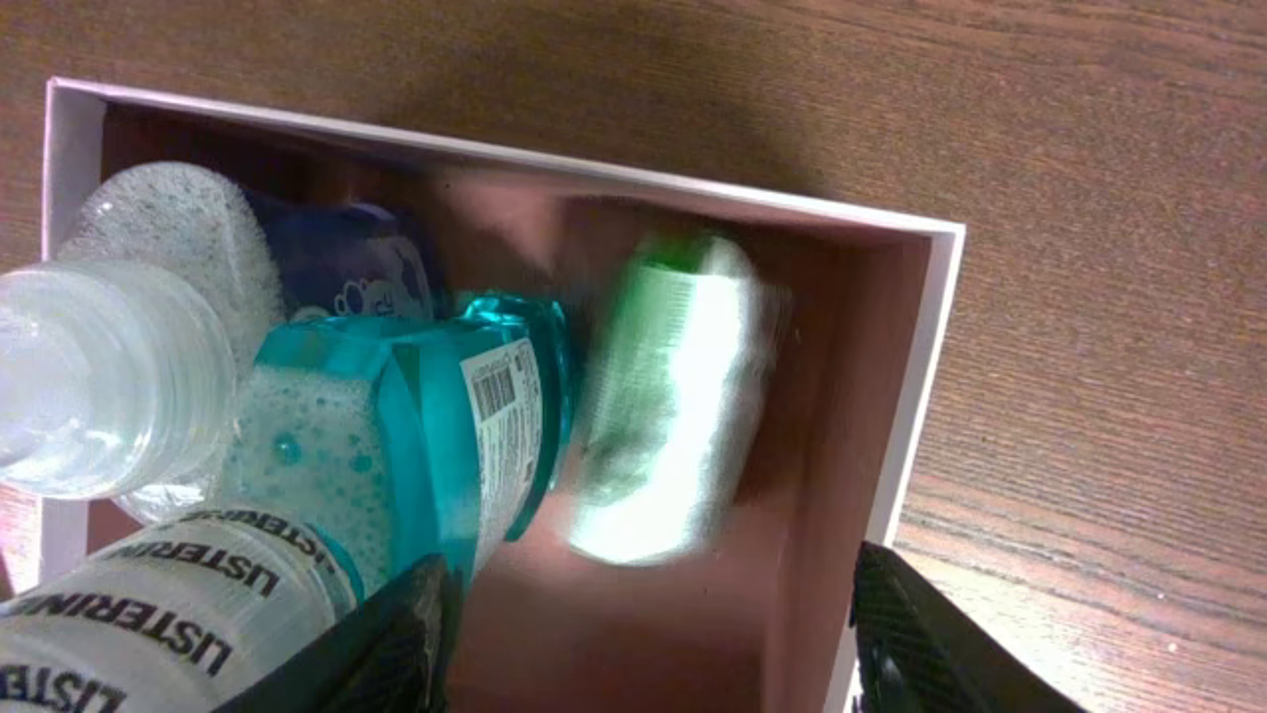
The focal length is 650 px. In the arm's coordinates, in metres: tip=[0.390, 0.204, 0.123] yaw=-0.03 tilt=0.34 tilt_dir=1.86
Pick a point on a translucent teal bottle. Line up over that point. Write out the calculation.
Translucent teal bottle: pixel (406, 416)
Spot straight below the gripper: (666, 432)
Error right in the picture ~ -0.036 m
Error up in the picture ~ 0.024 m
Picture right, in the arm's axes = (cos(yaw), sin(yaw)) = (cos(-0.03), sin(-0.03)) = (1.000, -0.030)
Picture up, in the arm's axes = (-sin(yaw), cos(yaw)) = (0.030, 1.000)
Move = error right * picture right + error up * picture up = -0.036 * (1.000, -0.030) + 0.024 * (0.030, 1.000) = (-0.035, 0.025) m
Goal = tip + move = (0.390, 0.204) + (-0.035, 0.025) = (0.355, 0.229) m
Length of the move = sqrt((-0.035)**2 + 0.025**2) = 0.043 m
Already lined up (within 0.02 m)? 0.043 >= 0.02, so no
